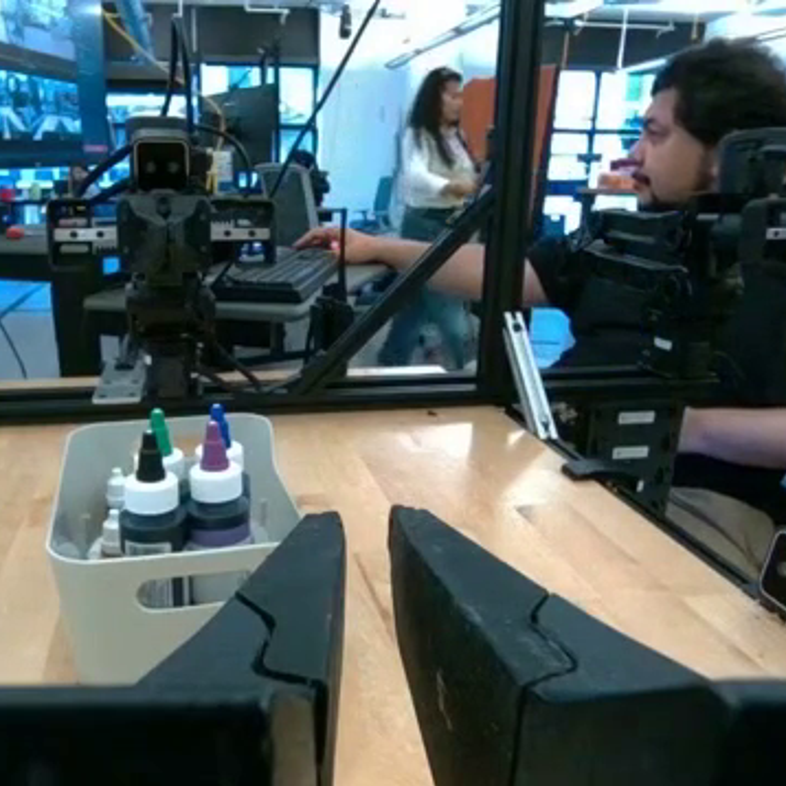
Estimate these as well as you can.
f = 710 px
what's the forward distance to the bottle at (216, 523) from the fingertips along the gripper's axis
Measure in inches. 9.3 in.
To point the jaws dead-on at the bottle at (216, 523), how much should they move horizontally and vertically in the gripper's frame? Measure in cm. 5.2 cm to the left / 13.3 cm down.
